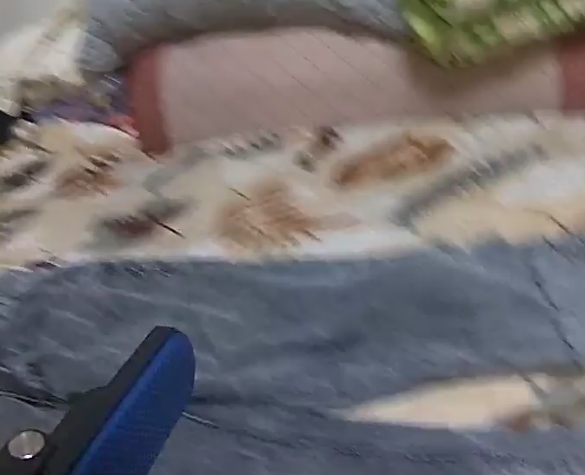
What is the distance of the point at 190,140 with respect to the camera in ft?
2.83

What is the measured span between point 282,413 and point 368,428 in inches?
2.39

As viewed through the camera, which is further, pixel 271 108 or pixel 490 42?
pixel 271 108

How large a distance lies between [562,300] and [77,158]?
0.75 m

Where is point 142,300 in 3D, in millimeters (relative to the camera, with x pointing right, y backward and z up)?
(-145, -502, -62)

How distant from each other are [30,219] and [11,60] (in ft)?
1.30

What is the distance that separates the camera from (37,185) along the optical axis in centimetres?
79.5

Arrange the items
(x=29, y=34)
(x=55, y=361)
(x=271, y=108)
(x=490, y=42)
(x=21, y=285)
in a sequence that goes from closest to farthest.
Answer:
(x=55, y=361), (x=21, y=285), (x=490, y=42), (x=271, y=108), (x=29, y=34)

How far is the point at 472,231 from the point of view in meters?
0.51

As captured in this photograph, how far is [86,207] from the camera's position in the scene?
730 millimetres

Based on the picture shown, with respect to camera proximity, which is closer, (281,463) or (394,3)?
(281,463)

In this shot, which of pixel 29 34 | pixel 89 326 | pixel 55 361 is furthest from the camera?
pixel 29 34

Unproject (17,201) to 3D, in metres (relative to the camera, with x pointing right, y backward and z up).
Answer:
(-0.444, -0.774, 0.044)

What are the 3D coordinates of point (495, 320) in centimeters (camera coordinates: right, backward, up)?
(15.8, -40.0, -6.9)

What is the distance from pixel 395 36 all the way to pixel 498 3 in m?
0.17

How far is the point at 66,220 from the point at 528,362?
61.0 centimetres

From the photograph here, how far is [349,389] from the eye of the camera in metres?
0.39

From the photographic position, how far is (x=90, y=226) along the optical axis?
2.241 ft

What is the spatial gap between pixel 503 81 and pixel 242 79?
1.306 ft

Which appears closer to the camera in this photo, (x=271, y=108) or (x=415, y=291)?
(x=415, y=291)

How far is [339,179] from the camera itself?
657 mm

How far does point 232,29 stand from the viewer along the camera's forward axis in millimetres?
797

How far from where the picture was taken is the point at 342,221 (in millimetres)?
575
